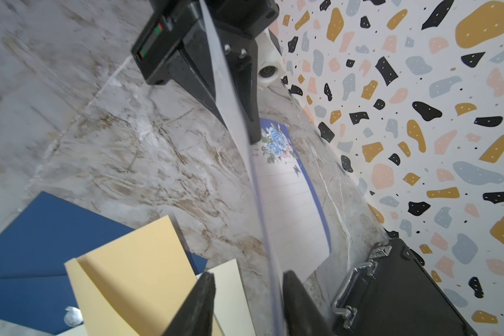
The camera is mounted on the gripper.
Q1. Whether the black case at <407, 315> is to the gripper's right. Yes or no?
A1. Yes.

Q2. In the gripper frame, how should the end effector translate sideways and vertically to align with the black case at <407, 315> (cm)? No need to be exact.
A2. Right 25 centimetres / down 25 centimetres.

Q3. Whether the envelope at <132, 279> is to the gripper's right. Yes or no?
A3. No.

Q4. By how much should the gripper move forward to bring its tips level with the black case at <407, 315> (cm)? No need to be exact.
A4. ~13 centimetres.

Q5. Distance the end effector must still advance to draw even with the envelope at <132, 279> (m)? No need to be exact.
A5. ~0.09 metres.

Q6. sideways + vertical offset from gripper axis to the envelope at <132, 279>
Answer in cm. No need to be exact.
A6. Left 14 centimetres / down 13 centimetres.

